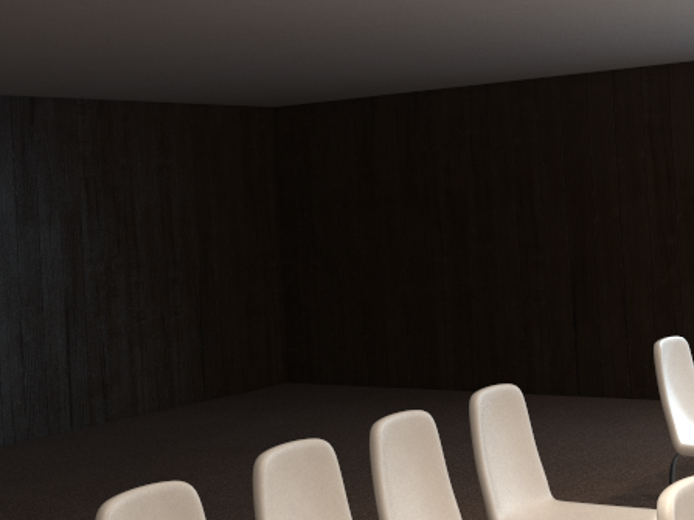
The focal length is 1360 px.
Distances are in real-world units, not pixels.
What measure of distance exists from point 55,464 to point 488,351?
384 cm

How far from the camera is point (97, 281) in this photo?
10.2m

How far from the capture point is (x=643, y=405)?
9997 millimetres

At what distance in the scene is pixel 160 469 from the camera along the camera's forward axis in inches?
328

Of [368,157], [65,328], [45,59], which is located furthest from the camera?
[368,157]

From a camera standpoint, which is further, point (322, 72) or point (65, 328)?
point (65, 328)

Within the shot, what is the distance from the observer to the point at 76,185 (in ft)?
33.1

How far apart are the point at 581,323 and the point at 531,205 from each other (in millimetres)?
985

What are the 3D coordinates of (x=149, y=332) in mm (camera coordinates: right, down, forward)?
(-1560, 573, 10724)

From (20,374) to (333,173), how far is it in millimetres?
3442

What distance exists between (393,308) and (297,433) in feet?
7.63

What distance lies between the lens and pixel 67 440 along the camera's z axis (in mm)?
9592

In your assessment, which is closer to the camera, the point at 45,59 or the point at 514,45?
the point at 45,59

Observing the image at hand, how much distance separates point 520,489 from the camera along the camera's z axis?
4836 mm

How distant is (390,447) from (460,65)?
214 inches

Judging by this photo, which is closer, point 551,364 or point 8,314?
point 8,314

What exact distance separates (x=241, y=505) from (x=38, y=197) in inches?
137

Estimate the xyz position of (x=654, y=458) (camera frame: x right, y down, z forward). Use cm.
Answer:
(177, 114, 804)

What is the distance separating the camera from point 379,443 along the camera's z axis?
13.5 feet

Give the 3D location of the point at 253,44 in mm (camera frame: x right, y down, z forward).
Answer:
(-511, -1183, 7384)

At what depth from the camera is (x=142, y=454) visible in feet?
29.2

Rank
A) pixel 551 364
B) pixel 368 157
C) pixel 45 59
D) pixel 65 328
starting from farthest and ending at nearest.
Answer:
pixel 368 157 → pixel 551 364 → pixel 65 328 → pixel 45 59

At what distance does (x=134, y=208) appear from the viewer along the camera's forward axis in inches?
417
